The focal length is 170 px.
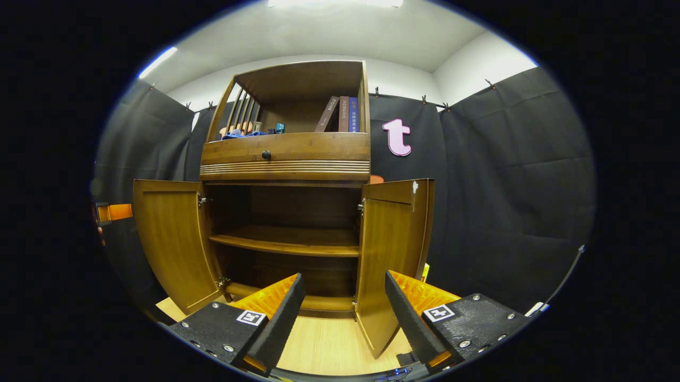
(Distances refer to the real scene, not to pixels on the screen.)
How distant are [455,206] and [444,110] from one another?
0.967 meters

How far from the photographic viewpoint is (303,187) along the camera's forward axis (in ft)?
2.975

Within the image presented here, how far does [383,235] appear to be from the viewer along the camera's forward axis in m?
0.321

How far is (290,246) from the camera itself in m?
0.556

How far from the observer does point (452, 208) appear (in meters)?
1.109

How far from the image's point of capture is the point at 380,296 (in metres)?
0.307

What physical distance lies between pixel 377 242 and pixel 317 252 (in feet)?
0.797

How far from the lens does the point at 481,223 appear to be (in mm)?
837

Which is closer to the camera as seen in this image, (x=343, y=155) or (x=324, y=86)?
(x=343, y=155)

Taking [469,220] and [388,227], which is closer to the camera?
[388,227]

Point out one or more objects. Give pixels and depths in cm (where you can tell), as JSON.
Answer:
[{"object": "shoe cabinet", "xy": [287, 154], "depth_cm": 46.2}, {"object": "booth wall", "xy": [504, 201]}]

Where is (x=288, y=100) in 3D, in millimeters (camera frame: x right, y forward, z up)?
(-310, 820, 632)

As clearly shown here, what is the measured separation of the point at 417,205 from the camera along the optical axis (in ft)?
0.635

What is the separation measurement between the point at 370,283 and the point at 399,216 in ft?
0.898

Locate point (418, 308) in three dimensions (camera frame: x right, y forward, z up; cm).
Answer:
(4.8, 7.6, -8.1)

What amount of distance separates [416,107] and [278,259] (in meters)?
1.627

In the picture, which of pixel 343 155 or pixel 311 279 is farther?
pixel 311 279

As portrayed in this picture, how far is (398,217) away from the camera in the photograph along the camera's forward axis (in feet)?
0.828
